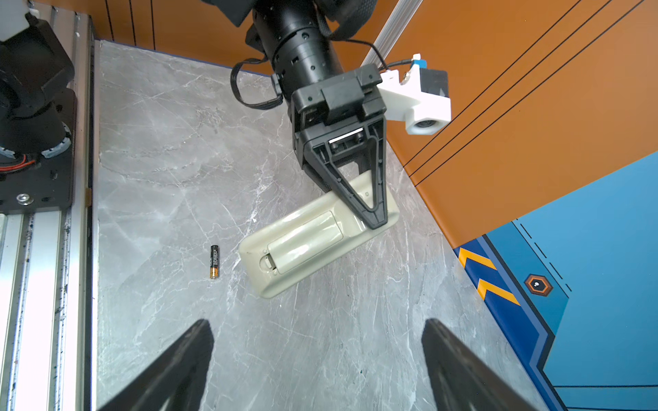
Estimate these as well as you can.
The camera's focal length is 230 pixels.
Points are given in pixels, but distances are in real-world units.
[request] How far would I have to move to get from the spot at pixel (537, 395) to the spot at pixel (496, 164) in a straight line?
[reply] 19.0 in
[request] How far would I have to move to get from the spot at pixel (115, 239) to the spot at pixel (590, 14) in a straight line?
[reply] 33.6 in
[request] How far would I have to move to get from the spot at pixel (502, 75) to the spot at pixel (593, 342) in a straight line?
[reply] 21.8 in
[request] Estimate how far from the lens the spot at pixel (392, 59) is.
[reply] 30.1 in
[request] Estimate the distance between the camera and the spot at pixel (115, 239).
[reply] 11.5 in
